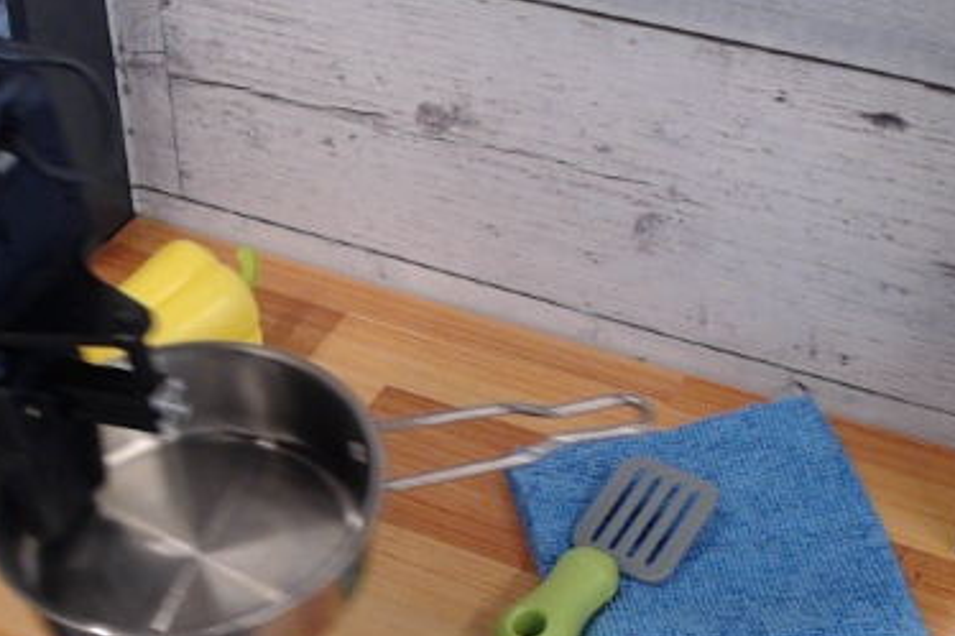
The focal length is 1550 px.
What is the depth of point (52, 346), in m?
0.351
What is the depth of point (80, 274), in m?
0.367
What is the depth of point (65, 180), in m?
0.369
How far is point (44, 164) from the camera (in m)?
0.361
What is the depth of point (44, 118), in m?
0.359
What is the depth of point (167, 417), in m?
0.361
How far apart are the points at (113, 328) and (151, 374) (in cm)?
1.5
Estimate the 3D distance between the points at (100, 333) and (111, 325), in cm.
0.3
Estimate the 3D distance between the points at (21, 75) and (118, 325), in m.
0.062
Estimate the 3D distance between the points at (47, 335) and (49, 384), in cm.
2.1
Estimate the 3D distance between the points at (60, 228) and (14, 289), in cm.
2.1
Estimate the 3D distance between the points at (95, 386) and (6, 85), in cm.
7.0
